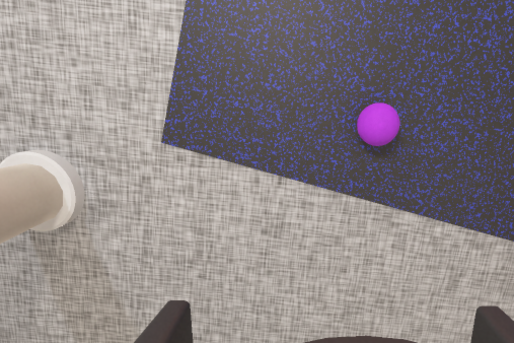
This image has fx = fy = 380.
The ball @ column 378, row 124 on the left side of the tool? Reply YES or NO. NO
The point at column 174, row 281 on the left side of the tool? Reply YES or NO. YES
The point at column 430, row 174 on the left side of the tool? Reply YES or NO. NO
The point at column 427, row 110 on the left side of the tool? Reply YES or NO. NO
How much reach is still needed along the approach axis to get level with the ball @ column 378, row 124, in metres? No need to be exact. 0.28 metres
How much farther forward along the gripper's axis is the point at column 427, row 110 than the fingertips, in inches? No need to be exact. 13 inches
